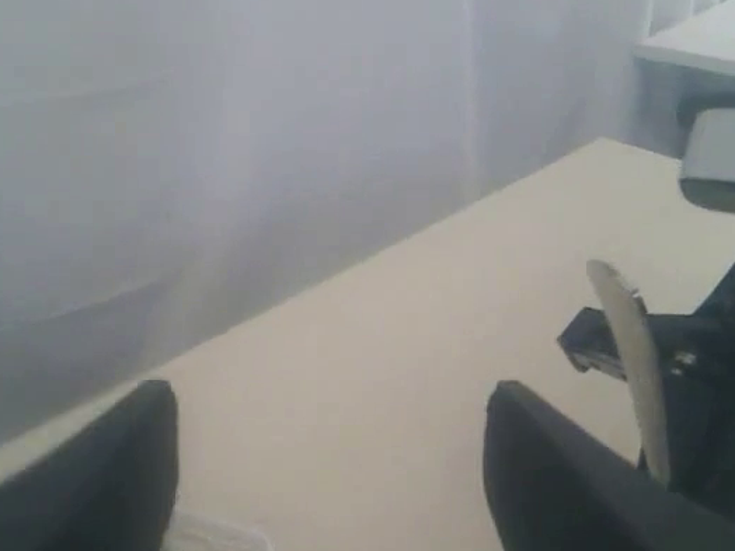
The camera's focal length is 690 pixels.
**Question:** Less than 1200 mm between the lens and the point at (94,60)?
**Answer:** yes

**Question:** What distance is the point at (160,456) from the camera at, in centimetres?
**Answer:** Estimated at 10.7 cm.

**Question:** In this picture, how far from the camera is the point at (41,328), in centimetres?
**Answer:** Around 69.7 cm.

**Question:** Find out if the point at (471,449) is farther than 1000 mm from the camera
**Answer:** no

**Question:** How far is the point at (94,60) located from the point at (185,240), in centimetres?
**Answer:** Around 21.3 cm.

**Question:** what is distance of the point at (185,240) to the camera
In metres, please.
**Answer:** I'd estimate 0.762 m.

